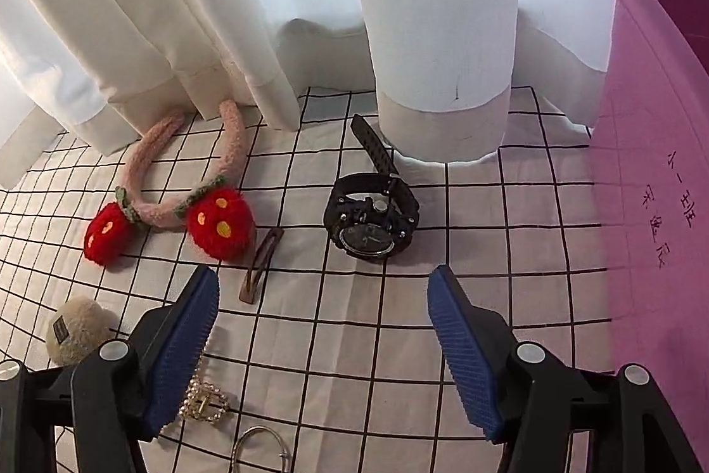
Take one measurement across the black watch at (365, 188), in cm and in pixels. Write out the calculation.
Actual span: about 6.3 cm
Opposite edges: (337, 180), (418, 204)
Apparent span = sqrt((418 - 337)^2 + (204 - 180)^2) = 84 px
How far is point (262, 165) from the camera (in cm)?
37.9
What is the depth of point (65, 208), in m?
0.434
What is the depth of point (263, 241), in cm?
32.6
